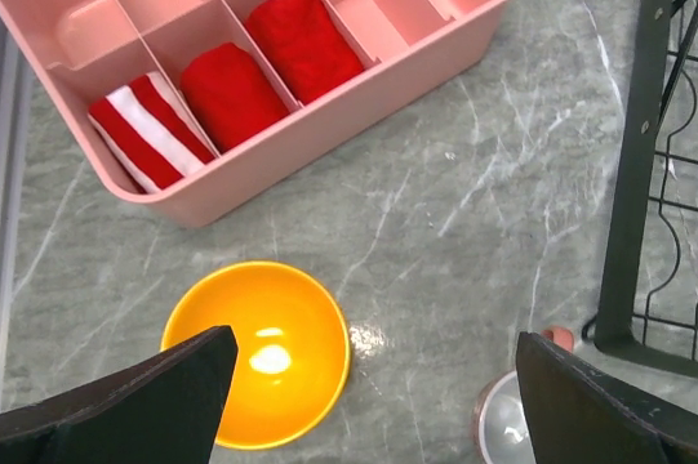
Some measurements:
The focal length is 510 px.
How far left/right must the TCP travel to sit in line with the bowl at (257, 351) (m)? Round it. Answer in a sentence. In the left-right direction, the bowl at (257, 351) is displaced from the claw by 0.09 meters left.
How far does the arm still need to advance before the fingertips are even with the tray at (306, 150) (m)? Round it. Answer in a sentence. The axial distance from the jaws to the tray at (306, 150) is 0.22 meters.
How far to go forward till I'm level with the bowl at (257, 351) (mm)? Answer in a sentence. Depth-wise, along the approach, the bowl at (257, 351) lies in front of the fingers by 97 millimeters.
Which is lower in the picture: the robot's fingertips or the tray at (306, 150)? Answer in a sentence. In the picture, the robot's fingertips appear lower than the tray at (306, 150).
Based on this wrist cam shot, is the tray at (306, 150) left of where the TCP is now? yes
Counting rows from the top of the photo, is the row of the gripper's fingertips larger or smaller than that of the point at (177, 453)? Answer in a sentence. The row number is smaller for the gripper's fingertips.
